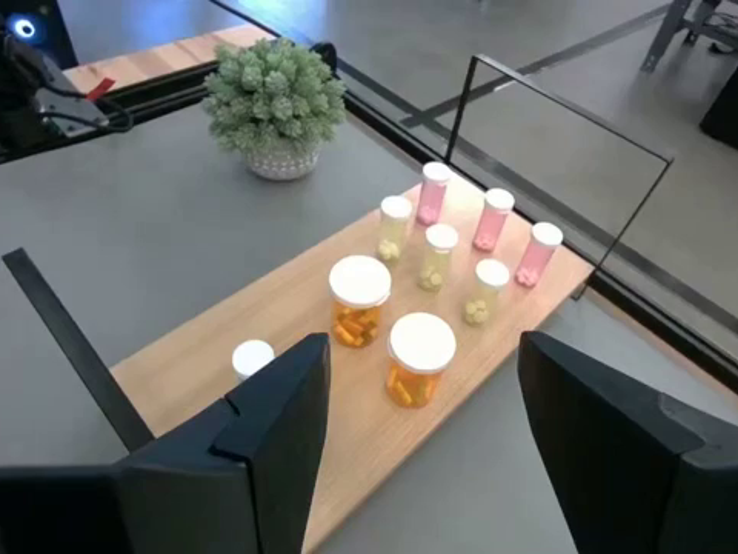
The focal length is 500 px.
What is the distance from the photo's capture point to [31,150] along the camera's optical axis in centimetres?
58.0

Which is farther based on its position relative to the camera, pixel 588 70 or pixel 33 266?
pixel 588 70

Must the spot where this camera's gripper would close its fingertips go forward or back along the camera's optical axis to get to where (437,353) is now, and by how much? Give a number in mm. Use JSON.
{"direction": "forward", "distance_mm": 223}

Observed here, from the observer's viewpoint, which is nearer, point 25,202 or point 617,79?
point 25,202

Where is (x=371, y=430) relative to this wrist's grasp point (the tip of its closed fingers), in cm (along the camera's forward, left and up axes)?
(25.2, 1.3, -9.2)

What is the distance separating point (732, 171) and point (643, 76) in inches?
31.14

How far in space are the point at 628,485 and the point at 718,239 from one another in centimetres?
218.5

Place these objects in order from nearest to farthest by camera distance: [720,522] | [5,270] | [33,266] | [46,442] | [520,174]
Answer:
1. [720,522]
2. [33,266]
3. [46,442]
4. [5,270]
5. [520,174]

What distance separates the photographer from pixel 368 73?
2.47 meters

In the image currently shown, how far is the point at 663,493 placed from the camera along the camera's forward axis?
0.06 metres

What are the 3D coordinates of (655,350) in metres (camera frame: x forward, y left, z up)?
(0.473, -0.279, -0.071)

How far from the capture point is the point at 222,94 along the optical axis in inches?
20.69

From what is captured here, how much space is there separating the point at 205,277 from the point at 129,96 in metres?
0.33

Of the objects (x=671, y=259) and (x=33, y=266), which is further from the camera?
(x=671, y=259)

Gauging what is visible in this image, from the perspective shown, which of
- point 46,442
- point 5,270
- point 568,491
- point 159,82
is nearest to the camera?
point 568,491

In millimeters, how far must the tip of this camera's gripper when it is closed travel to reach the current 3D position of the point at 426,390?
256

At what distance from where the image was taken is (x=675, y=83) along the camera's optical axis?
2.56 metres

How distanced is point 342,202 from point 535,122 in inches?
77.77

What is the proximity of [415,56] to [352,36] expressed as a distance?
0.40 metres

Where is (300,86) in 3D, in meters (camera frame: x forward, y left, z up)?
(0.520, 0.070, 0.196)

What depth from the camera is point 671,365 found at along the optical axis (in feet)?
1.52

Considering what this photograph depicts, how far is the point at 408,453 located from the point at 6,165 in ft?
1.80

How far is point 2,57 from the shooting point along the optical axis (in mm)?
495

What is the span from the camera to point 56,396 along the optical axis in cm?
40.5

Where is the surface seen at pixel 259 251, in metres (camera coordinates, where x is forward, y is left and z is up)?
(0.519, 0.112, 0.026)

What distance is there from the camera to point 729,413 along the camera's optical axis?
43.9 cm

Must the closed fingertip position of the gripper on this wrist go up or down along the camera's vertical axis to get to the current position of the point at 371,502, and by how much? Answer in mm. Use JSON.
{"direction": "down", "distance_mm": 149}
